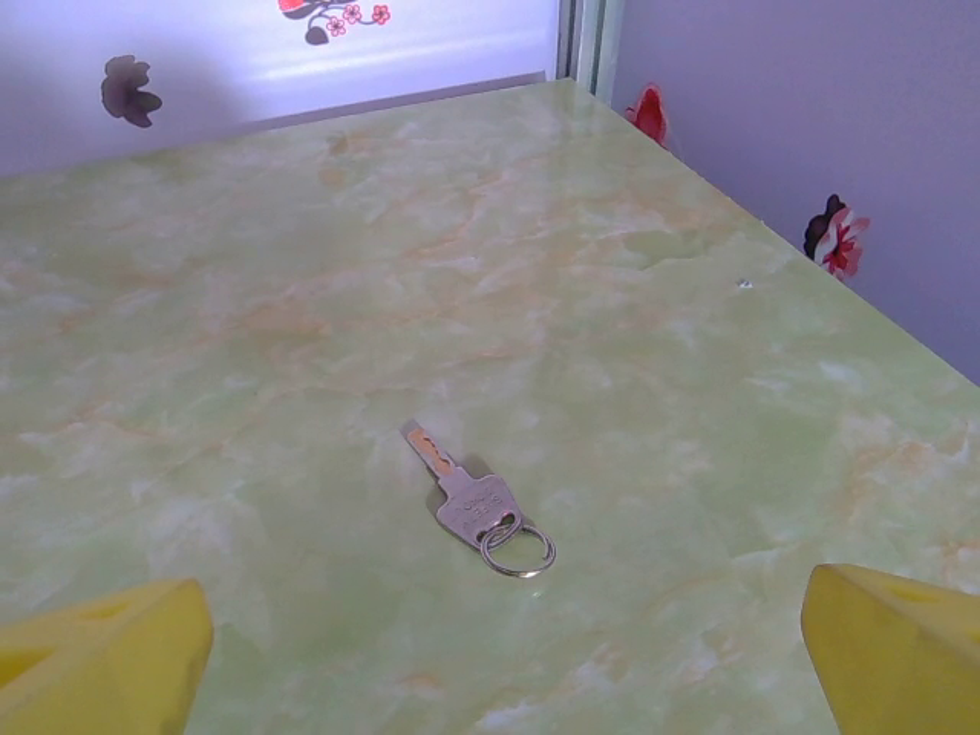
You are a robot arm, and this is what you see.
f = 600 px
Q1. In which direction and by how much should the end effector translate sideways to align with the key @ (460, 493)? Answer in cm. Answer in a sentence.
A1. Seen from the wrist camera, the key @ (460, 493) is offset from the fingertips by 1.3 cm left.

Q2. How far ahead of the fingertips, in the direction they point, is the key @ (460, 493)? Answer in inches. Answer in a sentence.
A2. In the pointing direction, the distance still to close between the jaws and the key @ (460, 493) is 3.4 in.

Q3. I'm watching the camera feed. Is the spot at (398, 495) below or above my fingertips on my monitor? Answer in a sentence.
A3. In the image, the spot at (398, 495) is above the fingertips.

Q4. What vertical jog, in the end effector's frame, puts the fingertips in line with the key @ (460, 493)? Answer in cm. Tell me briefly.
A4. Shift 4.4 cm down.

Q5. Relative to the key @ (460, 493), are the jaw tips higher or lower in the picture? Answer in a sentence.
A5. In the picture, the jaw tips appear lower than the key @ (460, 493).

